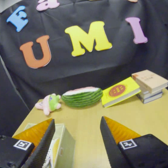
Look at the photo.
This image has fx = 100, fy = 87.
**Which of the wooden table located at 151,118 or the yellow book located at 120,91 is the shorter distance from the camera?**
the wooden table

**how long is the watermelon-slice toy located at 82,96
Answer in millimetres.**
about 278 millimetres

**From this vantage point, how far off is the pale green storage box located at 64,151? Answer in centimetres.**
about 25.6 centimetres

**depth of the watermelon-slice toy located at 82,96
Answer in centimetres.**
about 61.4 centimetres

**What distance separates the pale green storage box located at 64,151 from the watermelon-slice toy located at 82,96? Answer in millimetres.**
about 409 millimetres

